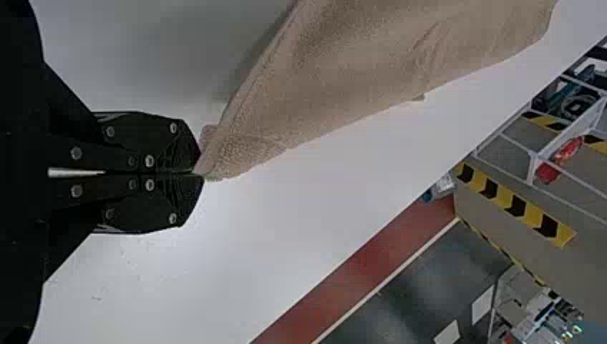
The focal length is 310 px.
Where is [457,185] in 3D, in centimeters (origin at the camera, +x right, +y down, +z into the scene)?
(114.3, 11.4, 237.2)

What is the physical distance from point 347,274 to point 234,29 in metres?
2.340

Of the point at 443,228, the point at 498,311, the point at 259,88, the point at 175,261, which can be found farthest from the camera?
the point at 498,311

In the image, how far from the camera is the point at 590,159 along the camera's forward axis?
1.903 meters

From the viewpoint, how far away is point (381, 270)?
266.8 centimetres

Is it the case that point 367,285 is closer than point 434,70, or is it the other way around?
point 434,70

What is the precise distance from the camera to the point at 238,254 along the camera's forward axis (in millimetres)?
358

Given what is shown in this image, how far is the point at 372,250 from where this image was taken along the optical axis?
2360 millimetres

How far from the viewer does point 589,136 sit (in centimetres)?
198.6

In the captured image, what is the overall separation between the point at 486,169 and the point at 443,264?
1.760 m

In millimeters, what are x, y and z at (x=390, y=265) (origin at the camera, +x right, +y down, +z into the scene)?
(717, 833, 2717)

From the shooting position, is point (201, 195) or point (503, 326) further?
point (503, 326)

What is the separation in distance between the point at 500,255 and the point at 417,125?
5.394 m

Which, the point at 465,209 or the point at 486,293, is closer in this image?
the point at 465,209

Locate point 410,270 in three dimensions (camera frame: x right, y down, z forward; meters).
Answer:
(0.999, 0.974, 3.036)

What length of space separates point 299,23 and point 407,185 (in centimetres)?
31.2

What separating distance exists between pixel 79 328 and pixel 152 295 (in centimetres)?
6.7

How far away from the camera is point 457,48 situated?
1.106 ft

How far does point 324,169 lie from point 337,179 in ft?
0.099

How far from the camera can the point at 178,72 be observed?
0.724ft

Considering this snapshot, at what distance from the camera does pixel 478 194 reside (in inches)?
85.28

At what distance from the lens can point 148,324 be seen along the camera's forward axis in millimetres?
344

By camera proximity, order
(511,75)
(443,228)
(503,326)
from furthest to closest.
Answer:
(503,326) > (443,228) > (511,75)
